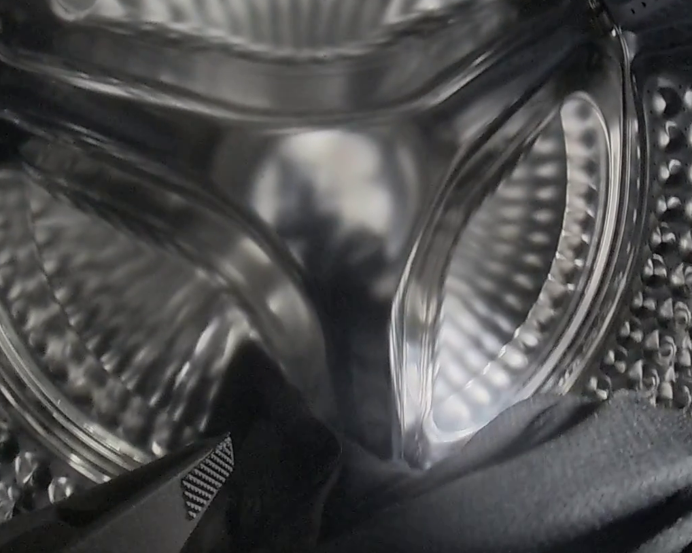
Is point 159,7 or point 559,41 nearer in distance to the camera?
point 159,7

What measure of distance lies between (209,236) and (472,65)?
0.16 m

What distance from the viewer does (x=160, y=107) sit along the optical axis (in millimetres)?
144

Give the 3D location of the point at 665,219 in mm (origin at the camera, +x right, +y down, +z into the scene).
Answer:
(228, -39, 191)

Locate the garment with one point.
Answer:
(554, 530)

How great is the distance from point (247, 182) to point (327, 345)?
8.9 centimetres

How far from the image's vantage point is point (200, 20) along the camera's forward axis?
13.8cm

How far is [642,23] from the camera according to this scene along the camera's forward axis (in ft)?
0.48

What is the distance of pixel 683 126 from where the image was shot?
0.16 metres

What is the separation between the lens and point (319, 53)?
14.6cm

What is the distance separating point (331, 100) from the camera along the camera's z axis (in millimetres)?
149

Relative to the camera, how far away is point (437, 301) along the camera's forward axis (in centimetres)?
19.2

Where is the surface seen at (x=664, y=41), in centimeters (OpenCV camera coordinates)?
(20.4, -15.5, 14.4)

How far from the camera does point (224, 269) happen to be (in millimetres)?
168

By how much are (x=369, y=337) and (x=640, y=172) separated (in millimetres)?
234

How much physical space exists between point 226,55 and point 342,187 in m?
0.08
